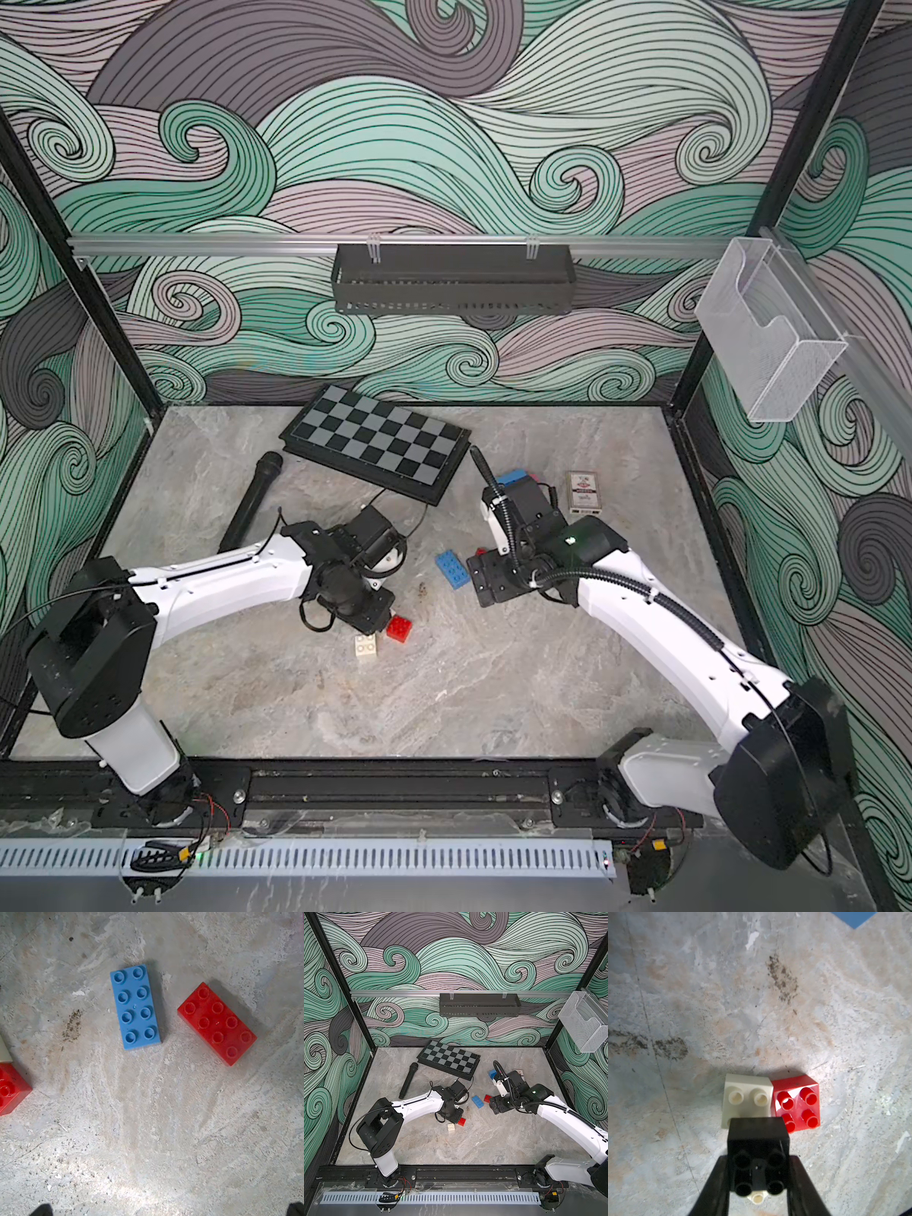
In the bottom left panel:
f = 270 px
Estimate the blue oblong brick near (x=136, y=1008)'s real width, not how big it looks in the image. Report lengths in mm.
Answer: 32 mm.
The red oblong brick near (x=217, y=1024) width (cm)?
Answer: 3.2 cm.
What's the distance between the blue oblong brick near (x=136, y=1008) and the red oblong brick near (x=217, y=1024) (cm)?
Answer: 6.9 cm.
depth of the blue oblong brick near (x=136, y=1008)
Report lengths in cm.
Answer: 22.3 cm.
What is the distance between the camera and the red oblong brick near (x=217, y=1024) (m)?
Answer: 0.218 m.
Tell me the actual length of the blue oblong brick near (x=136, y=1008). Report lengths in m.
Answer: 0.064 m.
